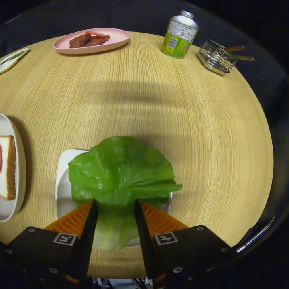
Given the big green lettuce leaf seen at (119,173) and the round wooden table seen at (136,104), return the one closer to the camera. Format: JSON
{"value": "big green lettuce leaf"}

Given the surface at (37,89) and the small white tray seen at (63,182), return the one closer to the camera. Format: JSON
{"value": "small white tray seen at (63,182)"}

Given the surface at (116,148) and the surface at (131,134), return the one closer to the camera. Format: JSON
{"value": "surface at (116,148)"}

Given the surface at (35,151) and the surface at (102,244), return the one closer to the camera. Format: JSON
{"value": "surface at (102,244)"}

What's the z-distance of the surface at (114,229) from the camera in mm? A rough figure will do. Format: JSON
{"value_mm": 117}

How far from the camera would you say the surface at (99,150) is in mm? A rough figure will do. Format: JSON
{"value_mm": 139}

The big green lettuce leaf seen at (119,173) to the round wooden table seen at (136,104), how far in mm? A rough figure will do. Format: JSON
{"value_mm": 118}

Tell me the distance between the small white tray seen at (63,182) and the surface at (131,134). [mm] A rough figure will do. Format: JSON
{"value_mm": 112}

